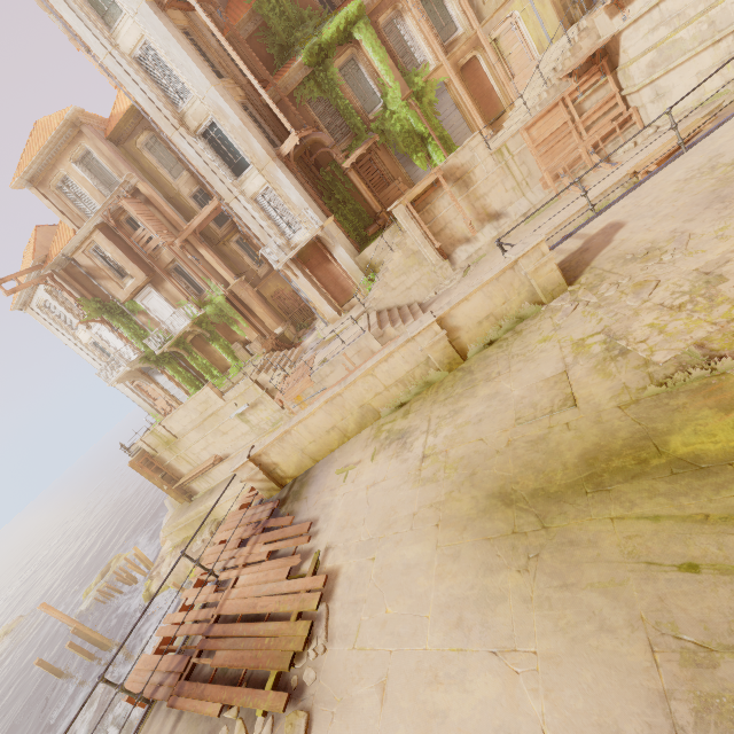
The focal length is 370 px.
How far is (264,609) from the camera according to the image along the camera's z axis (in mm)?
5754

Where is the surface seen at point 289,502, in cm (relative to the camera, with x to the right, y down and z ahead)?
(-170, 298, 805)

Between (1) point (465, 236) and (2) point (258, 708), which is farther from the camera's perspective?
(1) point (465, 236)

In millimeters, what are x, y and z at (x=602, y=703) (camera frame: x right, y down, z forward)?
(1706, 2436, 2656)

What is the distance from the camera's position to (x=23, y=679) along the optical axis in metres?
33.8

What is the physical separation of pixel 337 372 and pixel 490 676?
47.0 feet

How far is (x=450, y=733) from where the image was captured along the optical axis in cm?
312

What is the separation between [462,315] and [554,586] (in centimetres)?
487

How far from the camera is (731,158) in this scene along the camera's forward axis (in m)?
6.61

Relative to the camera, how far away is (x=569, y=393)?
5.02 m

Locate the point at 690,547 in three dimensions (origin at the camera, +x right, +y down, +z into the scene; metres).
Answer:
(2.63, 1.46, 2.97)

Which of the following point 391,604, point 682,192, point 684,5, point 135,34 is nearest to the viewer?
point 391,604

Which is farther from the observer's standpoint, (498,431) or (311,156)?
(311,156)

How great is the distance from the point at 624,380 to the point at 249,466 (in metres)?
7.41

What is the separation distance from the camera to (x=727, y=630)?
2.52 metres

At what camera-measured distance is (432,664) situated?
362cm

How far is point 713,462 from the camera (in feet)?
10.9

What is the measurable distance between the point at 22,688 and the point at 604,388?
51615 millimetres

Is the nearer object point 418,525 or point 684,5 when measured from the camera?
point 418,525

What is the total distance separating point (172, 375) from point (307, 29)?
23158mm

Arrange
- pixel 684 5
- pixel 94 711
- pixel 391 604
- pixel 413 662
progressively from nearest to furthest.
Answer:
pixel 413 662, pixel 391 604, pixel 684 5, pixel 94 711

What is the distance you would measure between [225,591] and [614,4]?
21.9 m

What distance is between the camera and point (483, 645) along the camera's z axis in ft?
11.3
